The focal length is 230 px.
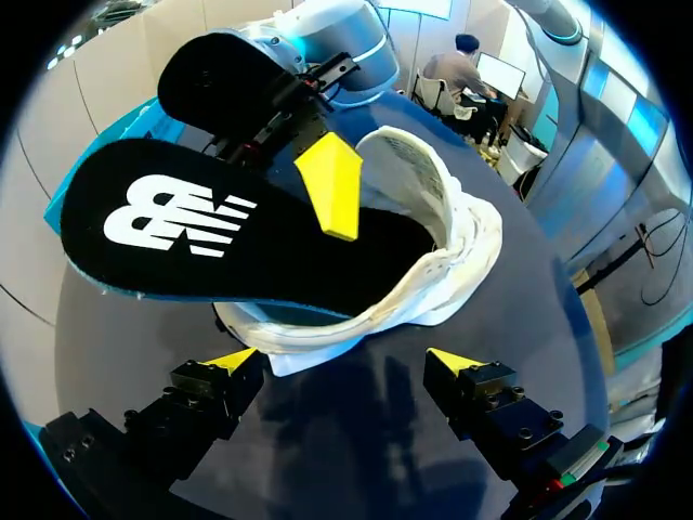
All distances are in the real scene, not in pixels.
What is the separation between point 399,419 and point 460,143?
1.639 feet

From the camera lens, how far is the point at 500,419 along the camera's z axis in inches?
1.70

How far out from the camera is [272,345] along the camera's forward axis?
119 mm

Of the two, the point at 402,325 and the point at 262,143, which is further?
the point at 402,325

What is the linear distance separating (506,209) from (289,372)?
14.96 inches

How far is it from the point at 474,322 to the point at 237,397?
8.94 inches

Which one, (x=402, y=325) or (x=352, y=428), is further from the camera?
(x=402, y=325)

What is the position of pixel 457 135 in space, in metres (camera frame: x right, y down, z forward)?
(0.254, -0.291, 0.410)

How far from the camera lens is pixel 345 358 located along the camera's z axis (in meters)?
0.192

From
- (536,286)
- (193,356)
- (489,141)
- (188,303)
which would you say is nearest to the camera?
(193,356)

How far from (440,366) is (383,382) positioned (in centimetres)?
11.3

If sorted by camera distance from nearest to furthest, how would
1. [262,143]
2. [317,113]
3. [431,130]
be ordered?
[317,113] → [262,143] → [431,130]

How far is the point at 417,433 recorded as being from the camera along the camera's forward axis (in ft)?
0.513

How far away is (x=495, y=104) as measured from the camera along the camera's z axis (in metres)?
1.424

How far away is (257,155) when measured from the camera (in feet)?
0.409

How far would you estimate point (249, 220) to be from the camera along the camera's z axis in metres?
0.072

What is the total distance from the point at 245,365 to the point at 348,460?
14.8 cm

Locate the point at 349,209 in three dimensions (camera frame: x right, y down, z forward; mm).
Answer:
(2, -23, 91)

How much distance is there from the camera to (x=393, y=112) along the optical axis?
451mm

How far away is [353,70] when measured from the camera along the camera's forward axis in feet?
0.333

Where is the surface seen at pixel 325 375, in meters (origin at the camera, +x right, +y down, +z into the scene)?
(-0.017, 0.096, 0.184)

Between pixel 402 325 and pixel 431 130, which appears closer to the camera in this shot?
pixel 402 325

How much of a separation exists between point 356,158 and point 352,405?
185 millimetres
